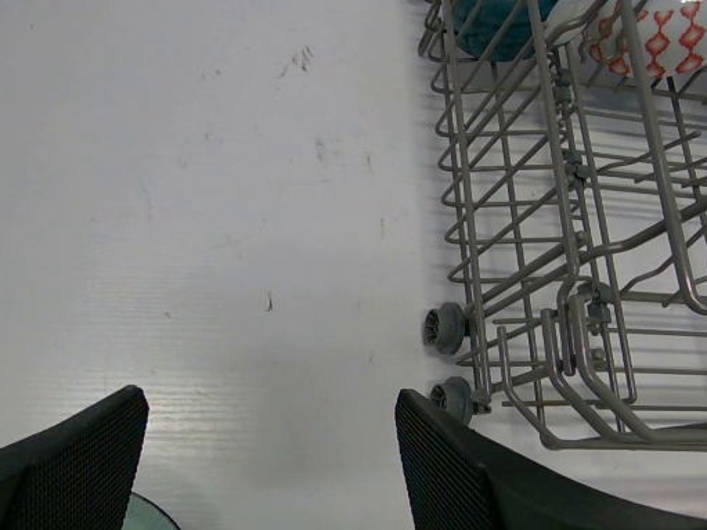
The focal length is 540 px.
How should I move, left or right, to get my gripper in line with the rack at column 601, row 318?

right

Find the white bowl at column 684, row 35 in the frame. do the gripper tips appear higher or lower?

lower

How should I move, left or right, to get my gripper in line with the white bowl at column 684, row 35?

right

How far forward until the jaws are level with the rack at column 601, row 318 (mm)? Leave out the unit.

173

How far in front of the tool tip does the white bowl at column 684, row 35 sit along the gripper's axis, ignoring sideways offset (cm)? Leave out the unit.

33.2

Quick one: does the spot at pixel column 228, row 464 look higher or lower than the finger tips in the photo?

lower

